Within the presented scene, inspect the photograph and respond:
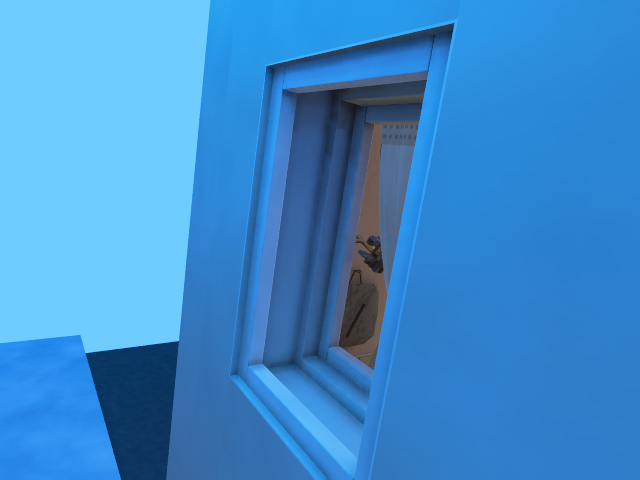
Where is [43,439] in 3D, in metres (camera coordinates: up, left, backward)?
(-1.090, 1.511, -2.242)

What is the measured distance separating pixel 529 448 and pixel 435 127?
0.383 m

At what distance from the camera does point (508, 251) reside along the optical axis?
44.9 centimetres

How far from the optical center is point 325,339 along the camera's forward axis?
3.624ft

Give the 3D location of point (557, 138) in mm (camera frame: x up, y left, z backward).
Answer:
(101, -237, -410)

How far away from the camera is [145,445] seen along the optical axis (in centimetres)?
234.3

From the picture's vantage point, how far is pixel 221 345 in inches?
42.26

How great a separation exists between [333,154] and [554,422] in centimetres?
75.0

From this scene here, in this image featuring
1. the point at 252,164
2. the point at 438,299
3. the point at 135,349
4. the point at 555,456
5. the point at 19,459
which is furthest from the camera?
the point at 135,349

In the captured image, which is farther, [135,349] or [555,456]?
[135,349]

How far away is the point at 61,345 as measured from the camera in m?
3.241

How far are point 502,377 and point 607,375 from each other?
10.4 centimetres

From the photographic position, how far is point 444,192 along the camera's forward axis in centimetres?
51.8

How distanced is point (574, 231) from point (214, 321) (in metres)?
0.922

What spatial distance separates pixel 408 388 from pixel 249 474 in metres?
0.574

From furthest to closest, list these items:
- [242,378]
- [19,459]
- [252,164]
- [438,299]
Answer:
[19,459] > [242,378] > [252,164] > [438,299]

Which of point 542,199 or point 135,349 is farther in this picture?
point 135,349

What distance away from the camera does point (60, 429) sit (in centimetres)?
233.5

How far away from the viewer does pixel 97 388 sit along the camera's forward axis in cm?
280.2

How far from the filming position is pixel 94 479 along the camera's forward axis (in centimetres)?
203.2

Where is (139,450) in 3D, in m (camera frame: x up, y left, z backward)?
(-1.179, 1.011, -2.298)

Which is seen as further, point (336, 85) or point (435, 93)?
point (336, 85)

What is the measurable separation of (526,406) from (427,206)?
0.255 m
